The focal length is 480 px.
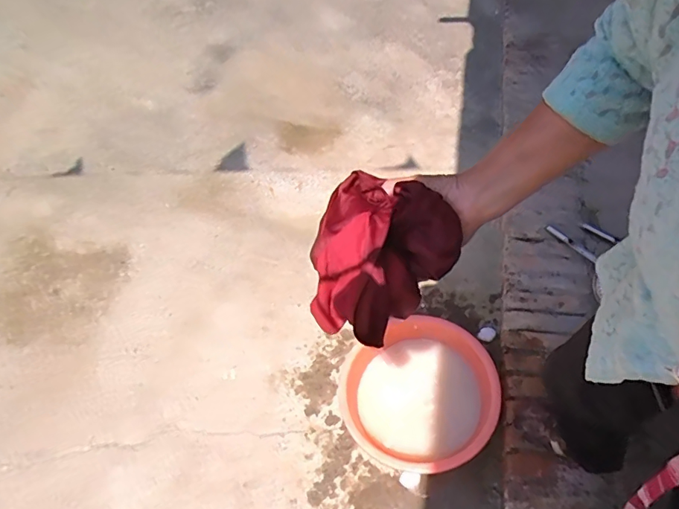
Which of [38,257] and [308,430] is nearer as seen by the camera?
[308,430]

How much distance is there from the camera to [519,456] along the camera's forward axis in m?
1.026

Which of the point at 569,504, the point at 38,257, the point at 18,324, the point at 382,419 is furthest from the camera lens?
the point at 38,257

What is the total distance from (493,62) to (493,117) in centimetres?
35.6

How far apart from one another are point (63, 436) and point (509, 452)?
108.3 cm

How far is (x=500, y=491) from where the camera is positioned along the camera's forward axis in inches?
41.29

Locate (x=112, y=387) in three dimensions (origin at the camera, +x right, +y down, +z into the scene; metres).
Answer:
(-0.594, 0.350, 1.313)

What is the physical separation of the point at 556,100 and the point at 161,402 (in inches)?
46.50

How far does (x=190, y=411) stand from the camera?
1238mm

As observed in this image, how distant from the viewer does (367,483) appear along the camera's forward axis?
3.619 ft

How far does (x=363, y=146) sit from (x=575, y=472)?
1216mm

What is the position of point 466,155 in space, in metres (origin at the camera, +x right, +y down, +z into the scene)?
(0.447, -0.345, 1.639)

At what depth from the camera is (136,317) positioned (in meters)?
1.423

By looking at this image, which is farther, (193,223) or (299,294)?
(193,223)

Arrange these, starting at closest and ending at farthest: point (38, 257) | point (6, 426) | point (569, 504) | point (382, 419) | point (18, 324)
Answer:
point (569, 504), point (382, 419), point (6, 426), point (18, 324), point (38, 257)

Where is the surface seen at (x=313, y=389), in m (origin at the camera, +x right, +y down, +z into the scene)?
(-0.065, 0.349, 1.246)

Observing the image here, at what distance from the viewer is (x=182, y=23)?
2377 millimetres

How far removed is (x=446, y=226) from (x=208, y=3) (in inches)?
94.97

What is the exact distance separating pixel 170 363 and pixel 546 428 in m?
0.961

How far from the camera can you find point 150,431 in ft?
4.031

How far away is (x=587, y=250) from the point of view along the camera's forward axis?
4.250ft

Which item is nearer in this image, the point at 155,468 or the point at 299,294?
the point at 155,468

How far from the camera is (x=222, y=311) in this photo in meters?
1.414
